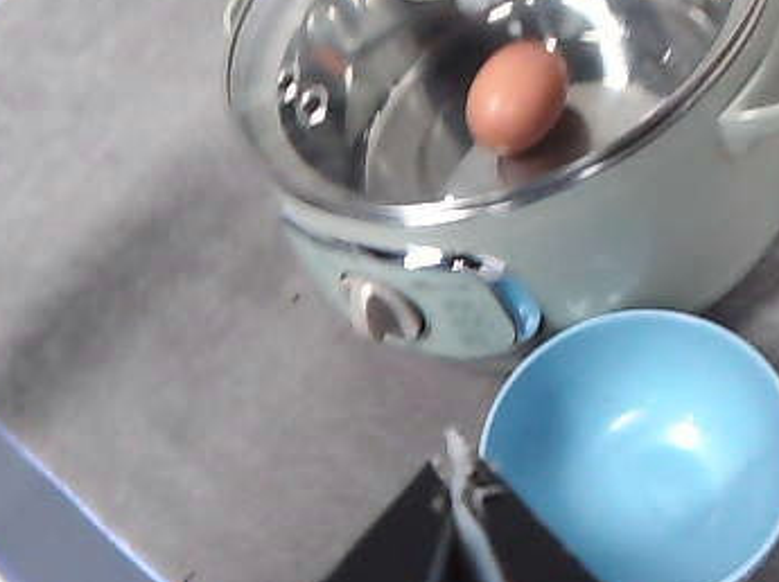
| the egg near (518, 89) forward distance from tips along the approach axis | 13.4 inches |
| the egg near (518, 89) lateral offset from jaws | 1.1 inches to the right |
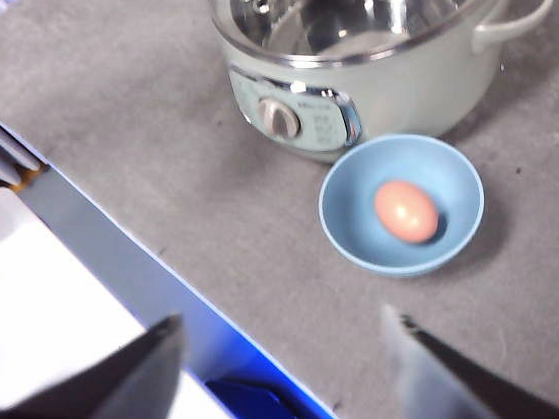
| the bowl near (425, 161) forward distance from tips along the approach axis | 10.0 inches |
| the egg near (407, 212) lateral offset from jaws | 3.7 inches to the right |
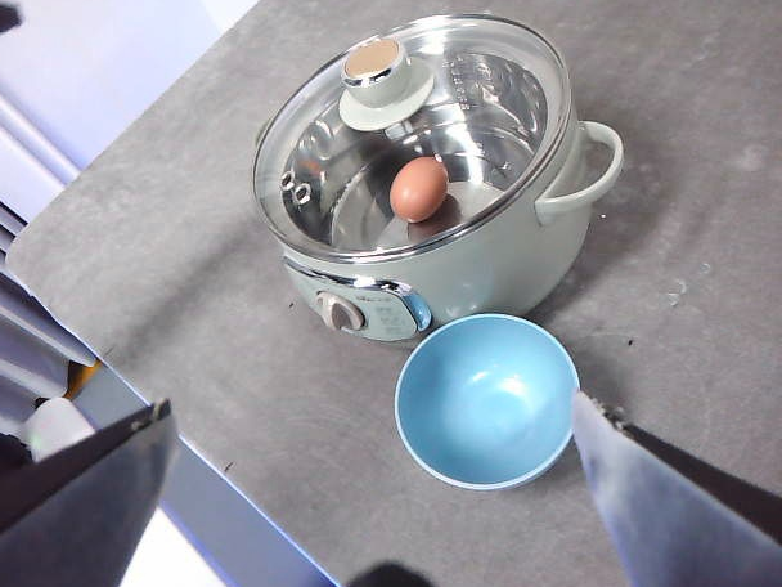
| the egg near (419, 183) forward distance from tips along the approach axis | 13.3 inches |
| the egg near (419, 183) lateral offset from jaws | 1.2 inches to the right |
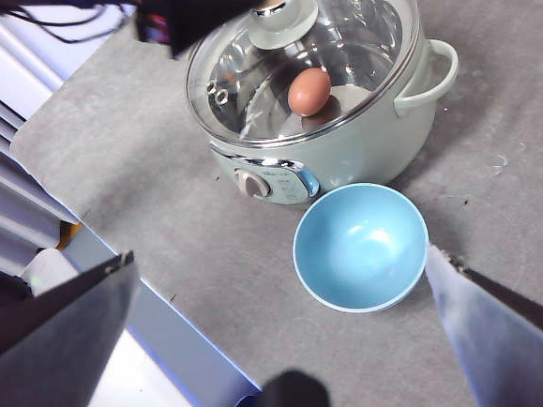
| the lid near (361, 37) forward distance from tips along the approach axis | 14.2 inches |
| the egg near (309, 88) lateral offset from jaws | 1.0 inches to the right |
